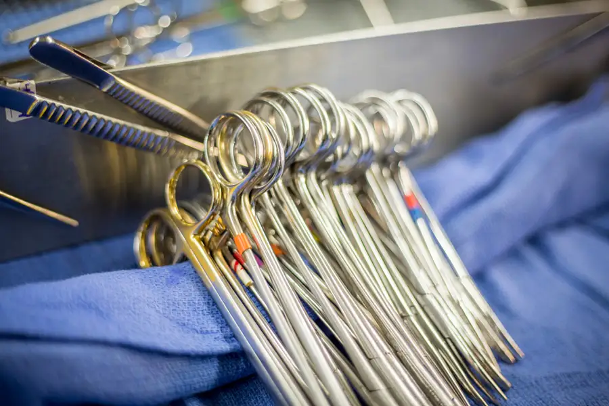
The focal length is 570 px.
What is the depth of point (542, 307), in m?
0.28
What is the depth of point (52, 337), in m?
0.20
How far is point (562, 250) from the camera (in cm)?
31.9
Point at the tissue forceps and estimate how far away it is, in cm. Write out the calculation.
Location: (115, 86)
Edge pixels: (32, 41), (204, 133)
Size in the image = sqrt((204 - 32)^2 + (133 - 41)^2) = 195 px
Actual size ≈ 8.5 cm
Distance = focal length * actual size / size in the image = 570 * 8.5 / 195 = 24.8 cm
